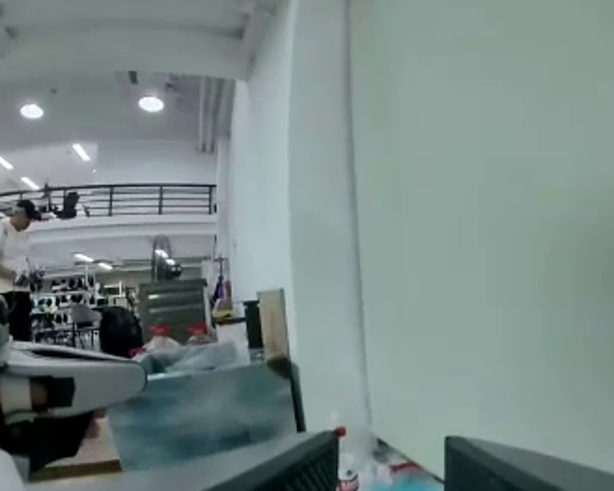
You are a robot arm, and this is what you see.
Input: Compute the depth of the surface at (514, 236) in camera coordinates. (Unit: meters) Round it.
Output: 0.37 m
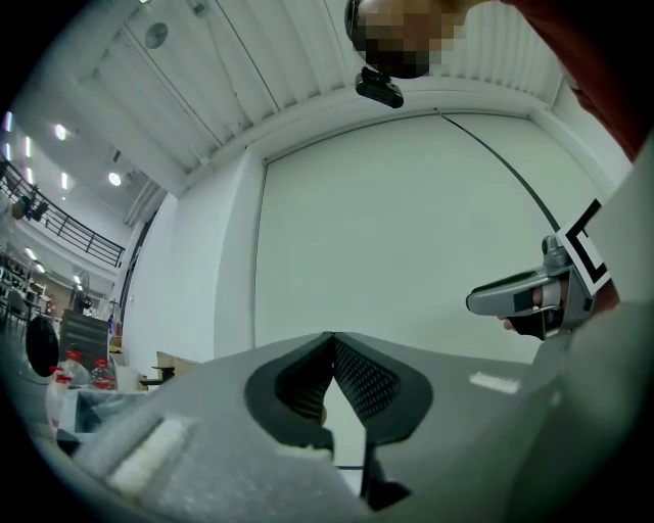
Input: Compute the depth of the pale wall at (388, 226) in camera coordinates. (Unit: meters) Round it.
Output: 0.66 m
